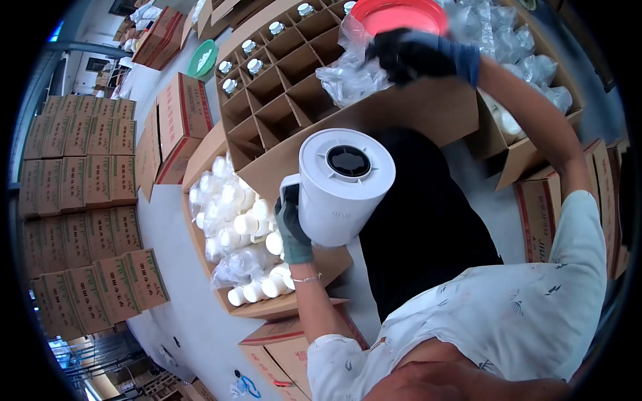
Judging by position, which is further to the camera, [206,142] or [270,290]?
[206,142]

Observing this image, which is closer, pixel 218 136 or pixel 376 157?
pixel 376 157

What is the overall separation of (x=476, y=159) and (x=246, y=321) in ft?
6.95

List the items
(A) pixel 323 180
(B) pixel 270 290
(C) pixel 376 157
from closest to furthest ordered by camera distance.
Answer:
(A) pixel 323 180
(C) pixel 376 157
(B) pixel 270 290

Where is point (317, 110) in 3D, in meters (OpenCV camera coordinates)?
(-0.011, -0.244, 0.528)

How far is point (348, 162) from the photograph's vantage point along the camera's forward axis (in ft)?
0.86

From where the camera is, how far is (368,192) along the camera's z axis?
241 mm

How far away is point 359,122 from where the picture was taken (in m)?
0.43

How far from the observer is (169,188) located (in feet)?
5.26

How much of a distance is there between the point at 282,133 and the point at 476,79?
1.597ft

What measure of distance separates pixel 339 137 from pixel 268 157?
24.6 centimetres

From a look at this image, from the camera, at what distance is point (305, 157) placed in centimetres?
25.4

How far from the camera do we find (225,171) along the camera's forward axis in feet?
2.51

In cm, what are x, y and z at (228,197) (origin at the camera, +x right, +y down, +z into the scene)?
(-37.3, -0.8, 76.5)

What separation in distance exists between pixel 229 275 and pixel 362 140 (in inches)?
31.26

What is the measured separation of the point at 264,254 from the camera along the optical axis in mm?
865

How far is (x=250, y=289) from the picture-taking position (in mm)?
764

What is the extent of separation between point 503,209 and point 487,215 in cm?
9.3

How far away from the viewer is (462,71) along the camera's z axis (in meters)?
0.17

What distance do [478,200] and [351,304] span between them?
2.295ft

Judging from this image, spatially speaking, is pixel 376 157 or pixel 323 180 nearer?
pixel 323 180

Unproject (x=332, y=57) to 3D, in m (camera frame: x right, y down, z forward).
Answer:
(0.031, -0.401, 0.479)

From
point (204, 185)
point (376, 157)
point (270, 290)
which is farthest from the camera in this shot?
point (204, 185)
